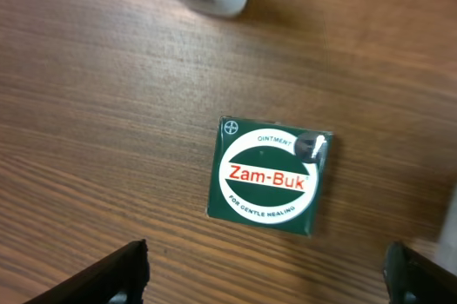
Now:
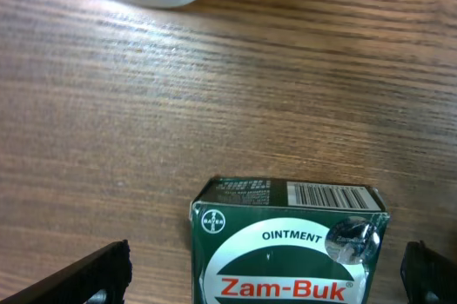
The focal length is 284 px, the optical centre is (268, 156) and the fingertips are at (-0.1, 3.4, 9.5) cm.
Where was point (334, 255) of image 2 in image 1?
[299, 156]
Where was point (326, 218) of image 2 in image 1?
[295, 131]
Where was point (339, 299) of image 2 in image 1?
[300, 188]
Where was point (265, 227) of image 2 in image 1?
[260, 133]
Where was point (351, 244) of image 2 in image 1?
[309, 149]
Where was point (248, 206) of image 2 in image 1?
[250, 118]
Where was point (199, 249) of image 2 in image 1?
[220, 143]
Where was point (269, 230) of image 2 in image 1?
[262, 135]
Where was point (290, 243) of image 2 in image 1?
[273, 145]
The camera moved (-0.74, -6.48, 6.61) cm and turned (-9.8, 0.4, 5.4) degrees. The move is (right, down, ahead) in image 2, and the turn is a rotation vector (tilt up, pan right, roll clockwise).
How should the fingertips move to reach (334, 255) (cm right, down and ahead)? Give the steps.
Same point in image 1: (299, 156)
Lens distortion: small
Without the rotation = (299, 156) rotated by (9.8, -0.4, -5.4) degrees = (295, 104)
Disparity in y = 104 - 255 = -151 px
Pixels from centre = 104 - 156 = -52 px
Depth = (focal length * move down - pixels from centre * move ahead) / disparity = (284 * (-6.48) - (-52) * 6.61) / (-151) = (-1840.32 - (-343.72)) / (-151) = -1496.6 / (-151) = 9.9 cm
Right of the camera = (x - centre x) * depth / focal length = (334 - 268) * 9.9 / 284 = 2.3 cm
Down from the camera = (y - centre y) * depth / focal length = (255 - 156) * 9.9 / 284 = 3.5 cm
From the fingertips = (right, down, depth) - fingertips = (2.3, 3.5, 9.9) - (-0.1, 3.4, 9.5) = (2.4, 0.1, 0.4) cm
Would closing now pinch that exact spot? maybe
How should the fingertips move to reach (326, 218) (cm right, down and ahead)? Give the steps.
Same point in image 1: (295, 131)
Lens distortion: small
Without the rotation = (295, 131) rotated by (9.8, -0.4, -5.4) degrees = (289, 78)
Disparity in y = 78 - 218 = -140 px
Pixels from centre = 78 - 156 = -78 px
Depth = (focal length * move down - pixels from centre * move ahead) / disparity = (284 * (-6.48) - (-78) * 6.61) / (-140) = (-1840.32 - (-515.58)) / (-140) = -1324.74 / (-140) = 9.5 cm
Right of the camera = (x - centre x) * depth / focal length = (326 - 268) * 9.5 / 284 = 1.9 cm
Down from the camera = (y - centre y) * depth / focal length = (218 - 156) * 9.5 / 284 = 2.1 cm
From the fingertips = (right, down, depth) - fingertips = (1.9, 2.1, 9.5) - (-0.1, 3.4, 9.5) = (2.0, -1.3, 0.0) cm
Would closing now pinch that exact spot? maybe
